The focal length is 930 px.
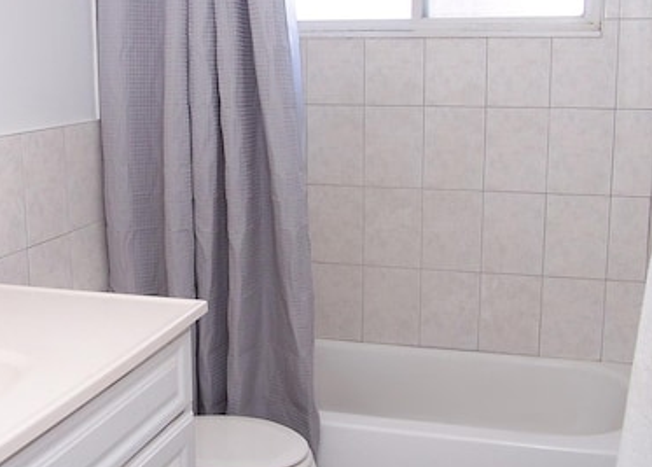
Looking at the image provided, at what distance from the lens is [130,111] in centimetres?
239

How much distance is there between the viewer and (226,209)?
8.04 feet

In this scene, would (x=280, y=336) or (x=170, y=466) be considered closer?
(x=170, y=466)

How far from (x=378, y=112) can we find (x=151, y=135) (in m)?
0.82

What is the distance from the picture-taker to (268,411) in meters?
2.55

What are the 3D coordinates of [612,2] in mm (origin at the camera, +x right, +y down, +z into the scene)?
(841, -678, 2735)

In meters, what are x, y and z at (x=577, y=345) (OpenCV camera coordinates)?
(0.80, 0.35, 2.98)

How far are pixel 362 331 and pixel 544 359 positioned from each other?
0.60m

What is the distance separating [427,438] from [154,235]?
35.6 inches

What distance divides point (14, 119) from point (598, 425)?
1.92 m

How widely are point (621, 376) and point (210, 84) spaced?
153cm

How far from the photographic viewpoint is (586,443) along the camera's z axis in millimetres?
2414

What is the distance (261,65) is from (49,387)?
1.15 metres

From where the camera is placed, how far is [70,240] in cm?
233

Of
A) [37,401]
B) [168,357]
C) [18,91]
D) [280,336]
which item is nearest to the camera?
[37,401]

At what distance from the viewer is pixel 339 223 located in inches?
121

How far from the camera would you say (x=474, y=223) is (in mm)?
2965

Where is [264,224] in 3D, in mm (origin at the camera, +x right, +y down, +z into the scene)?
(-164, -24, 2469)

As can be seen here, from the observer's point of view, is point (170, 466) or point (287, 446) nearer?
point (170, 466)

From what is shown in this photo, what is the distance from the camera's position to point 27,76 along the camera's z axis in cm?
213

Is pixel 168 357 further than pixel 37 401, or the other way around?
pixel 168 357

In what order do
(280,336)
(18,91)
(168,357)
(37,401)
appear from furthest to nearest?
(280,336)
(18,91)
(168,357)
(37,401)

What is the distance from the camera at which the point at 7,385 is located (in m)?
1.45
